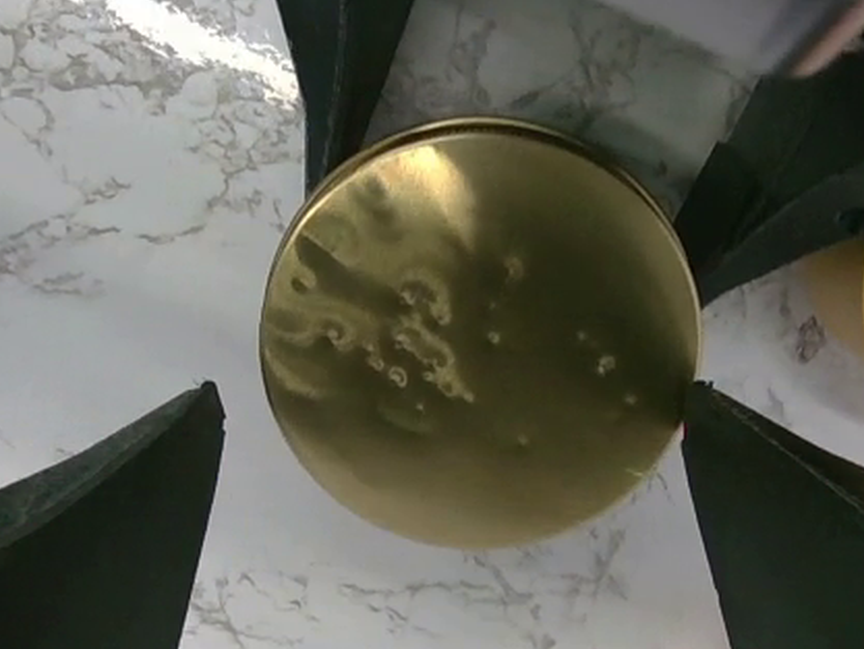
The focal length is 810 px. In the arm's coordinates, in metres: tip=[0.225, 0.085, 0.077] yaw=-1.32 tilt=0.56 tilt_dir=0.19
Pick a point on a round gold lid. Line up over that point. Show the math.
Round gold lid: pixel (479, 312)
Spot straight below the gripper: (449, 416)
Gap right in the picture ≈ 0.006 m
Gap up in the picture ≈ 0.020 m
Picture right, in the arm's axes = (cos(yaw), sin(yaw)) = (cos(-1.32), sin(-1.32)) = (0.248, -0.969)
Picture up, in the arm's axes = (-sin(yaw), cos(yaw)) = (0.969, 0.248)
Move = gap right × picture right + gap up × picture up = 0.006 × (0.248, -0.969) + 0.020 × (0.969, 0.248) = (0.021, -0.001) m
Target = tip + move = (0.225, 0.085) + (0.021, -0.001) = (0.246, 0.084) m
Length of the move = √(0.021² + (-0.001)²) = 0.021 m
Already lined up (within 0.02 m)? 0.021 ≥ 0.02, so no
